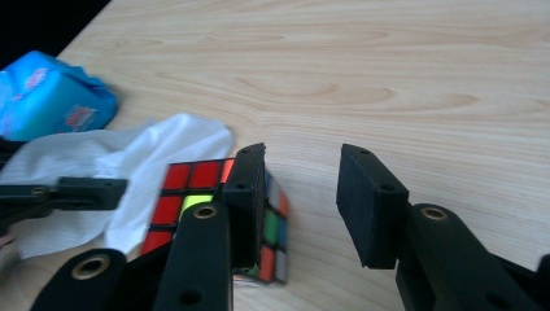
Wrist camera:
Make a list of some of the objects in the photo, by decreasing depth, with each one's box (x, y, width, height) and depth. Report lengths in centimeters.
1. blue plastic package: [0, 52, 117, 89]; 25.3 cm
2. white cloth: [0, 114, 232, 145]; 20.0 cm
3. rubik's cube: [140, 158, 148, 126]; 14.4 cm

